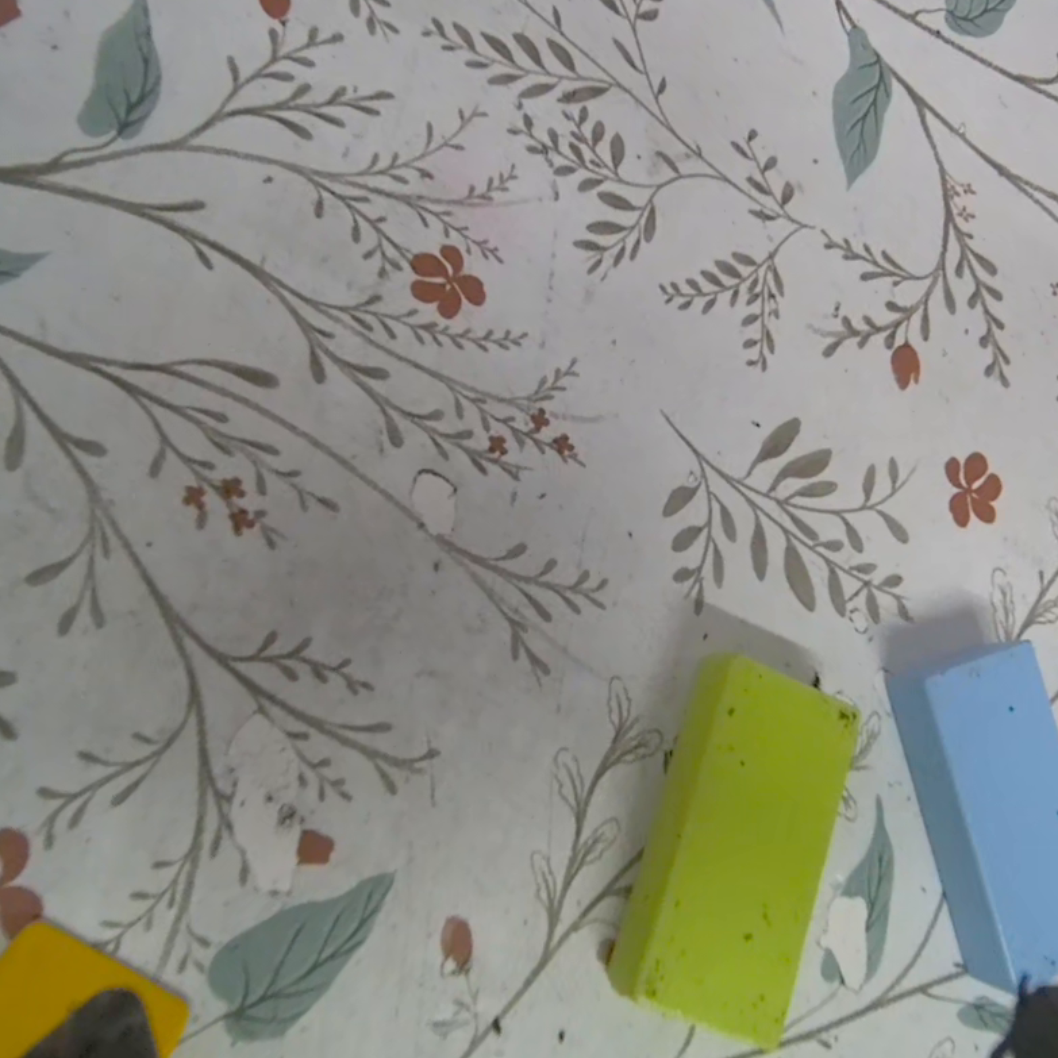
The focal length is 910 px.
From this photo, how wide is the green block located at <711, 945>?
32mm.
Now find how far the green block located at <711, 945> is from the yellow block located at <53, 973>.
106mm.
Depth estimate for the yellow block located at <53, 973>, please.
141mm.
